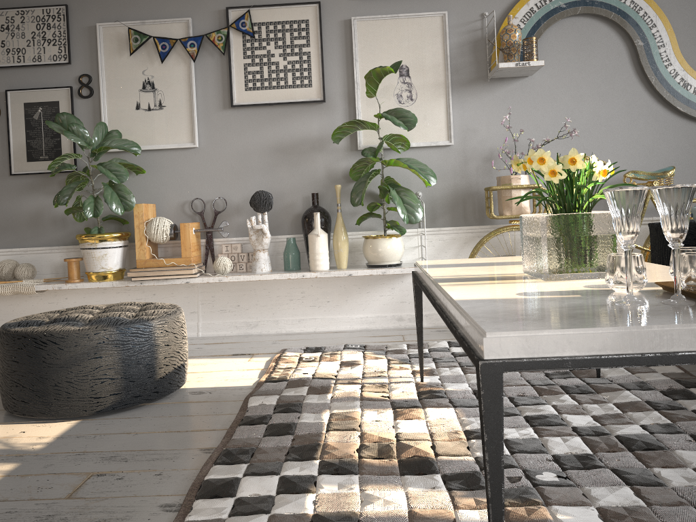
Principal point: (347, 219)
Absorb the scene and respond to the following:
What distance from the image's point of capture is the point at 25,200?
12.3 ft

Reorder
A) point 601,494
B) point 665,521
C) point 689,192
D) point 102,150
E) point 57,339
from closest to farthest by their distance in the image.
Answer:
point 689,192
point 665,521
point 601,494
point 57,339
point 102,150

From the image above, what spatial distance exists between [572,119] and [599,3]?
70 cm

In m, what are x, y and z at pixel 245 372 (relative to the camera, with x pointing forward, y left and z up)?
(2.79, 0.48, -0.71)

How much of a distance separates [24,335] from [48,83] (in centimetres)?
209

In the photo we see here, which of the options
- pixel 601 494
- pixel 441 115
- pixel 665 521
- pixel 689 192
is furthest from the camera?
pixel 441 115

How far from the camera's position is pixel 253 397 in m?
2.30

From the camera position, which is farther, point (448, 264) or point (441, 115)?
point (441, 115)

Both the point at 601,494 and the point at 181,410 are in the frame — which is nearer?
the point at 601,494

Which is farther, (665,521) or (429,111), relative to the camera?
(429,111)

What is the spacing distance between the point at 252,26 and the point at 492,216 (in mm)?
1828

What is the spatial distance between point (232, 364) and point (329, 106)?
64.8 inches

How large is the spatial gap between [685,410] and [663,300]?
1.03 metres

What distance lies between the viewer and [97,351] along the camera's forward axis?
2.21 m

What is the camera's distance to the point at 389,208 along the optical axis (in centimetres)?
345

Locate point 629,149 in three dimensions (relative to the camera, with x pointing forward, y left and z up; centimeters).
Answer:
(362, -169, 43)

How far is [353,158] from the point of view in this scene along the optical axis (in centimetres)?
367

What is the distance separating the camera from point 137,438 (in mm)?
2000

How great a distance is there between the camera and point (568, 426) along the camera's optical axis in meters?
1.88

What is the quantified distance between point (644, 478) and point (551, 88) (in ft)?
8.59

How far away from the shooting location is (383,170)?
3.67 m

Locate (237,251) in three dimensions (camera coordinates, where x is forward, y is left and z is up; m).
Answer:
(3.60, 0.66, -0.19)

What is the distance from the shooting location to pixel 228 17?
3654 millimetres
